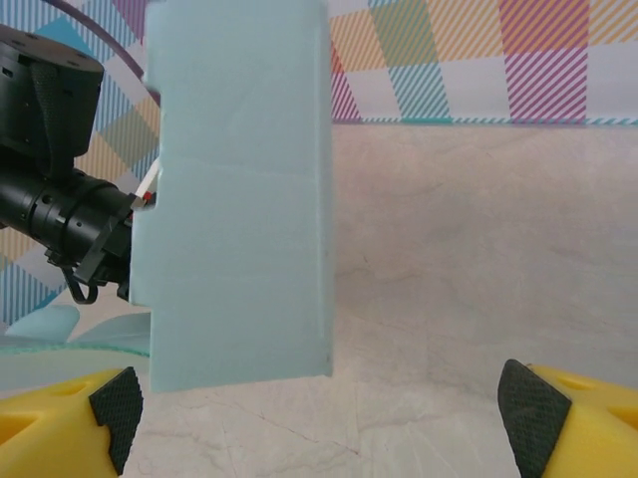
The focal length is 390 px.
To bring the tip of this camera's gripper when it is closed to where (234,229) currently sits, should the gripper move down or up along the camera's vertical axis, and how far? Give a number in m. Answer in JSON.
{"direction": "up", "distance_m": 0.038}

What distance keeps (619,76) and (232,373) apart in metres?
0.519

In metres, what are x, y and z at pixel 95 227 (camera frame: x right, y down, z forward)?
(-0.140, -0.008, 0.248)

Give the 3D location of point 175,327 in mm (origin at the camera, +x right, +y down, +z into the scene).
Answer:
(-29, 18, 83)

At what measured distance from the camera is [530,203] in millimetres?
399

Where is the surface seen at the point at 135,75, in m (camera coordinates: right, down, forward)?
(-0.350, -0.323, 0.759)

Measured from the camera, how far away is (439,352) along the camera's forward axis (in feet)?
1.076

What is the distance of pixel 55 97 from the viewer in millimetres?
227

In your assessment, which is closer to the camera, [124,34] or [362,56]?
[362,56]

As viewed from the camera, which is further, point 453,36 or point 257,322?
point 453,36

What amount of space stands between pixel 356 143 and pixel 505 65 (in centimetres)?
23.5

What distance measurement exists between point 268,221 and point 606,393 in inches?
2.97

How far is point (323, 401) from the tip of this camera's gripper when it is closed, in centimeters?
26.9

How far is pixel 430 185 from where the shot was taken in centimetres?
48.4

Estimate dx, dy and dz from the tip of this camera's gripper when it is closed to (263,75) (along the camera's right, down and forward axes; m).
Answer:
(-0.014, -0.076, 0.003)

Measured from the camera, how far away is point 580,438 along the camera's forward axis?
0.216 ft

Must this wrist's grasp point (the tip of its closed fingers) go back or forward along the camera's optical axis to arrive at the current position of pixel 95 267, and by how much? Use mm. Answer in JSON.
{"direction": "forward", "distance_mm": 129}

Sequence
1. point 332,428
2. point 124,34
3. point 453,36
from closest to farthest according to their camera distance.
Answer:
1. point 332,428
2. point 453,36
3. point 124,34

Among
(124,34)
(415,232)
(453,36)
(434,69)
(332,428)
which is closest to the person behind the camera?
(332,428)

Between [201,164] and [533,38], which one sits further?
[533,38]

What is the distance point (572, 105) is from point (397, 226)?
0.847 feet

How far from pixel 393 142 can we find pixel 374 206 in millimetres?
142

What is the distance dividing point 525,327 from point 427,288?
0.093 meters

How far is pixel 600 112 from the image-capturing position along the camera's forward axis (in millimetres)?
451

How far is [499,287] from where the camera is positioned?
1.139 ft

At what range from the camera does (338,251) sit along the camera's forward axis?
0.469 meters

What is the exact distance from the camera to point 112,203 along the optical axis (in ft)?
0.847
